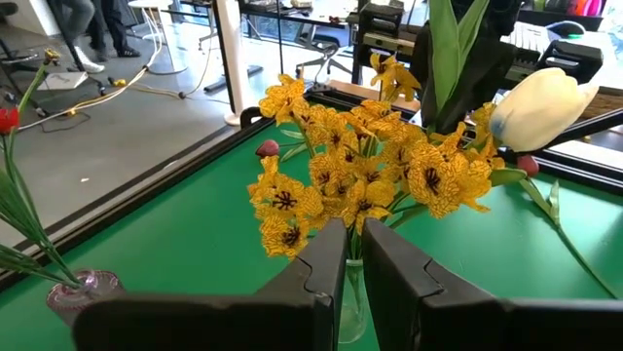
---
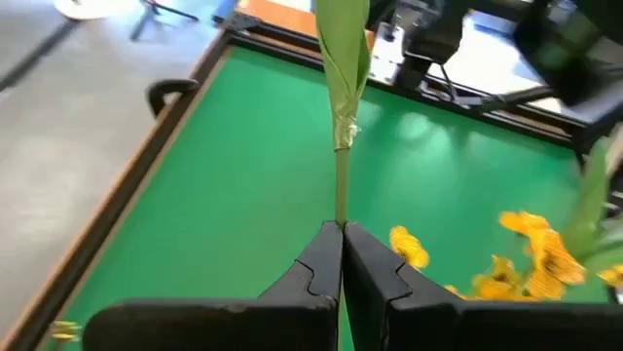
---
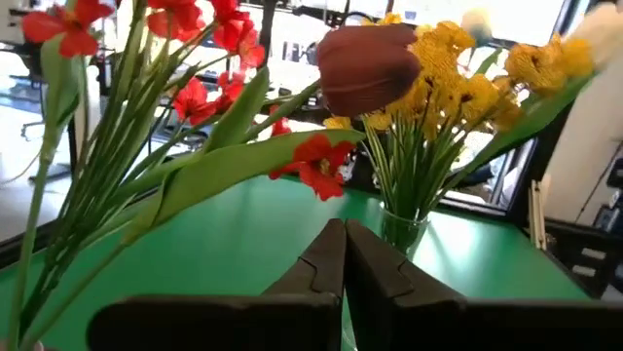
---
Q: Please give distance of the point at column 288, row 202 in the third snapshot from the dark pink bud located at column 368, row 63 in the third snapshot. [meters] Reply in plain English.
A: That's roughly 0.49 m.
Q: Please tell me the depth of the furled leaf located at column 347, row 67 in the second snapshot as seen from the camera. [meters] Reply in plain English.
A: 0.10 m.
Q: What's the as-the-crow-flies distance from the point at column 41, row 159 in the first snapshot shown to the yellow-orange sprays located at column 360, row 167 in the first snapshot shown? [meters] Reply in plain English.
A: 2.68 m or so.
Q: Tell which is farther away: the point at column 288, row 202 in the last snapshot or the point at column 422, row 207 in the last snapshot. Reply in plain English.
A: That's the point at column 288, row 202 in the last snapshot.
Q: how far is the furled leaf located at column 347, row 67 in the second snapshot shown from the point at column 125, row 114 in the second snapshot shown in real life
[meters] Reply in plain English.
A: Somewhere around 1.71 m.
